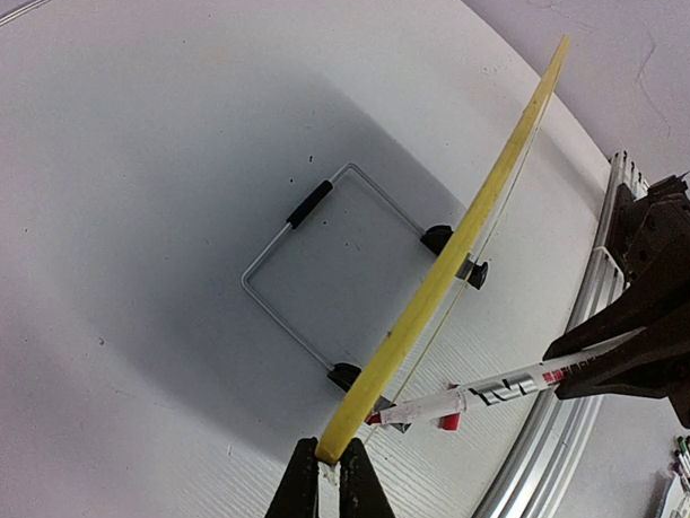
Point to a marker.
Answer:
(497, 389)

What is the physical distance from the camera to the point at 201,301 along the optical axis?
266 millimetres

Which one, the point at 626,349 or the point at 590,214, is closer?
the point at 626,349

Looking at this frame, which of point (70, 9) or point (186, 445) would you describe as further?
point (70, 9)

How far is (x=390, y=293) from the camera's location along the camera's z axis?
0.328 m

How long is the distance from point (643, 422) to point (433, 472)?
1.314 feet

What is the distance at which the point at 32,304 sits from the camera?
213 mm

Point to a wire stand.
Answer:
(311, 274)

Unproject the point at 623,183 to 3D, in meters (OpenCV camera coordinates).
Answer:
(0.521, -0.139, 0.579)

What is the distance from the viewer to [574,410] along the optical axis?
0.362m

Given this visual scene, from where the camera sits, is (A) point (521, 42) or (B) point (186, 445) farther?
(A) point (521, 42)

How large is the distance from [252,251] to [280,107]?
15.0 centimetres

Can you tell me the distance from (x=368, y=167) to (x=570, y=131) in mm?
459

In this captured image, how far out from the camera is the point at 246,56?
1.161ft

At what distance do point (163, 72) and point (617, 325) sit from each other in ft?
1.293

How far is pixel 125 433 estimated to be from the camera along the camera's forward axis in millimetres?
215

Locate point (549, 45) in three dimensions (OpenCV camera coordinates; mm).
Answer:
(384, -395, 571)

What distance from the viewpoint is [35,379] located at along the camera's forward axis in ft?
0.651

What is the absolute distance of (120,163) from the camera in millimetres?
271
